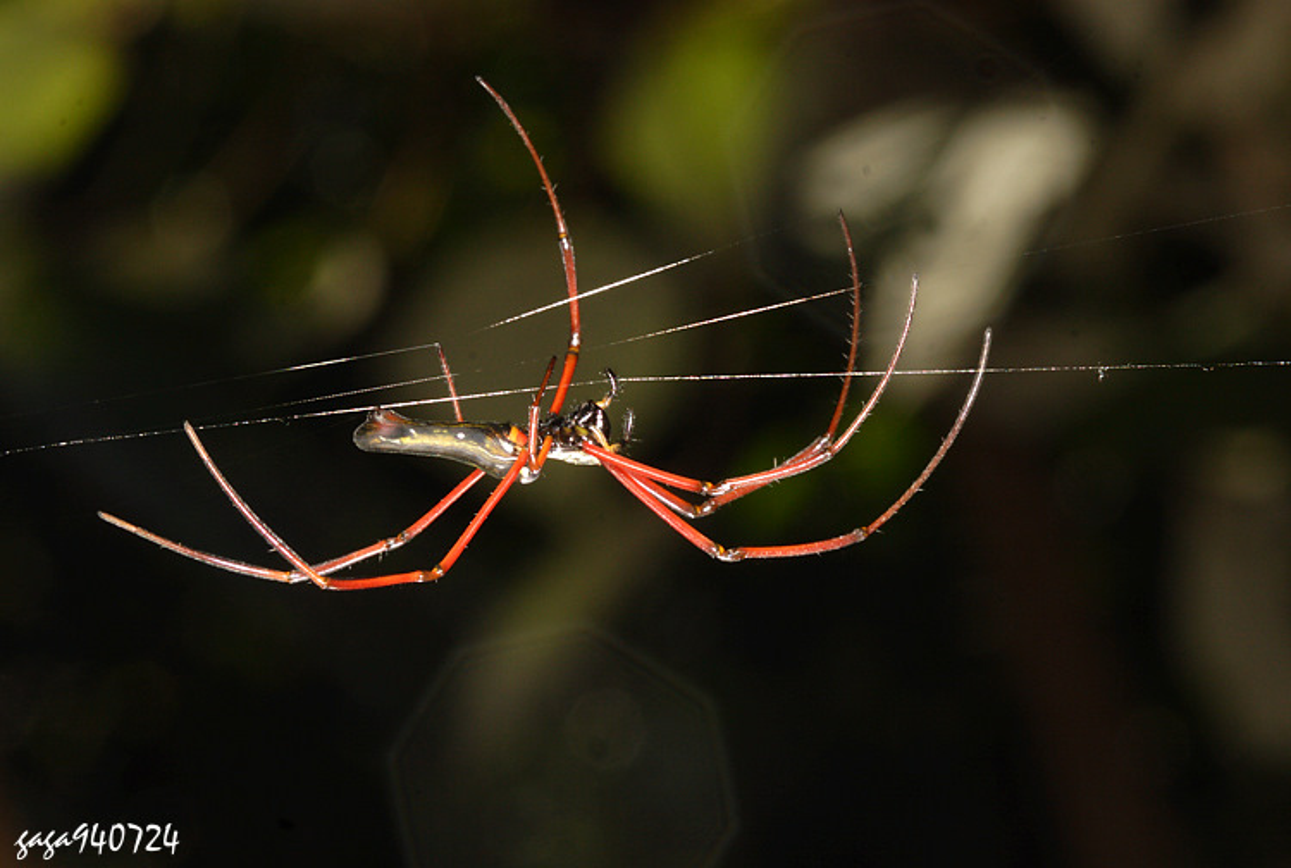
Lengthwise, the spider seen at (567, 445) comes in at around 11.5cm.
Measured from the camera, the spider seen at (567, 445) is 13.5cm away.
